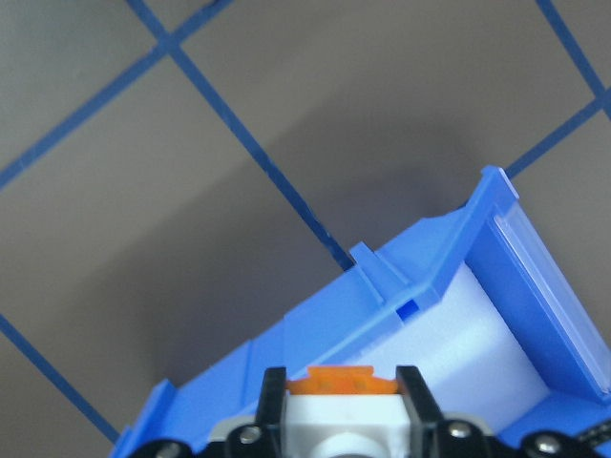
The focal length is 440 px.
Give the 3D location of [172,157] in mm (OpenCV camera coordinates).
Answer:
(-104, -54, 335)

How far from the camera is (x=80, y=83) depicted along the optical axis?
0.323 metres

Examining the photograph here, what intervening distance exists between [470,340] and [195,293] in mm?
230

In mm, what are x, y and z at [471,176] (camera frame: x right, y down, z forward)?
(128, -42, 351)

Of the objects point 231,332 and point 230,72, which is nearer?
point 230,72

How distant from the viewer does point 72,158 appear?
33.1cm

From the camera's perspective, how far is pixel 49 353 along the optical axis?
1.166 ft

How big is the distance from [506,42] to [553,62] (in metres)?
0.041

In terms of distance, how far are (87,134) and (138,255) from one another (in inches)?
3.88

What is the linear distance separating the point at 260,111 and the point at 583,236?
11.13 inches

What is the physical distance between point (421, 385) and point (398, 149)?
235 millimetres

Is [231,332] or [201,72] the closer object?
[201,72]

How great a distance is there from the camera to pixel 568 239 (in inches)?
14.35

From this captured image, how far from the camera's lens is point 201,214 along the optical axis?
344 millimetres

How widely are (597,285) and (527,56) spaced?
0.199 meters

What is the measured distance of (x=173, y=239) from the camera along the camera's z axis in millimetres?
346

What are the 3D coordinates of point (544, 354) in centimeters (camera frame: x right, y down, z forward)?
(18.7, 10.1, 35.1)

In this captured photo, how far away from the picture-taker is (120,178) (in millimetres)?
336

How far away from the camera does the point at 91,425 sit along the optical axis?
0.367m

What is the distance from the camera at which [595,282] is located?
37.2 centimetres

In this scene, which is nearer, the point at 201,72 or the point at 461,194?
the point at 201,72
